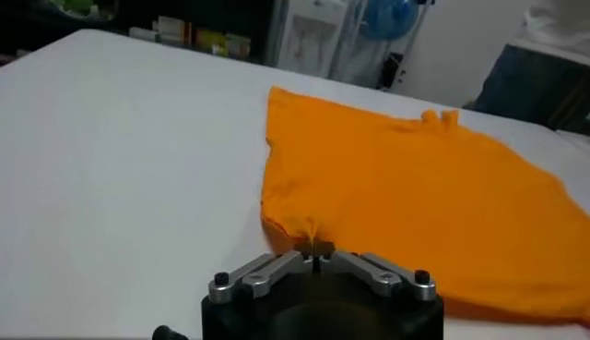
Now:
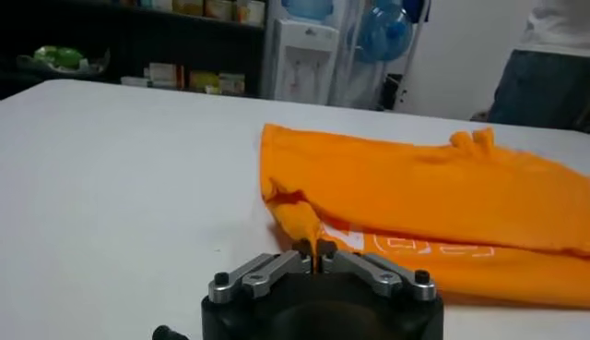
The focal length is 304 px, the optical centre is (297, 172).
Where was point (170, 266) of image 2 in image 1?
[193, 183]
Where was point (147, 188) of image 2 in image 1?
[173, 130]
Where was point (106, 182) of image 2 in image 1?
[142, 122]
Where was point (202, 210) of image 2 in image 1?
[215, 150]
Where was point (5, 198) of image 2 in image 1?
[71, 125]
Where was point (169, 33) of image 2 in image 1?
out of view
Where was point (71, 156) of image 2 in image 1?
[112, 99]
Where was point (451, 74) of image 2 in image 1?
[452, 59]
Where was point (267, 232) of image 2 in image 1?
[262, 170]
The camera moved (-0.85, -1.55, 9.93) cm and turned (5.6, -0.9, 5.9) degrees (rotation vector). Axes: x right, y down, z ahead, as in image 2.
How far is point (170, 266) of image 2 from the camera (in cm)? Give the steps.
Match in image 1: (193, 183)
Lens distortion: small
With the camera's turn undone = (193, 183) rotated by (-5.6, 0.9, -5.9) degrees = (201, 223)
Shift in y = 223 − 266 = -43 px
Pixels from centre = 223 − 172 = 51 px
Depth = (focal length × move down − pixels from centre × move ahead) / shift = (304 × (-1.55) − 51 × 9.93) / (-43) = (-471.2 − 506.43) / (-43) = -977.63 / (-43) = 22.7 cm
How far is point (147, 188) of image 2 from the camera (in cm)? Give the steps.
Match in image 1: (173, 130)
Lens distortion: small
With the camera's turn undone = (173, 130) rotated by (-5.6, 0.9, -5.9) degrees = (177, 173)
Shift in x = 177 − 147 = 30 px
Pixels from centre = 177 − 297 = -120 px
Depth = (focal length × move right − pixels from centre × move ahead) / shift = (304 × (-0.85) − (-120) × 9.93) / 30 = (-258.4 − (-1191.6)) / 30 = 933.2 / 30 = 31.1 cm
